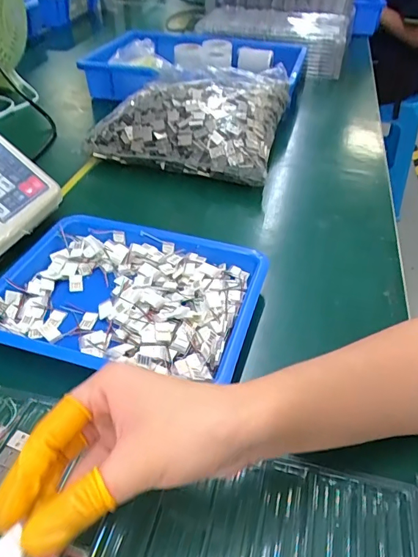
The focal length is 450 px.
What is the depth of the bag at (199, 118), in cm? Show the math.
Endpoints: (87, 137), (267, 168)
Physical span: about 24.7 cm
Apparent span = sqrt((267 - 87)^2 + (168 - 137)^2) = 183 px
Depth = focal length * physical span / apparent span = 450 * 24.7 / 183 = 60.7 cm
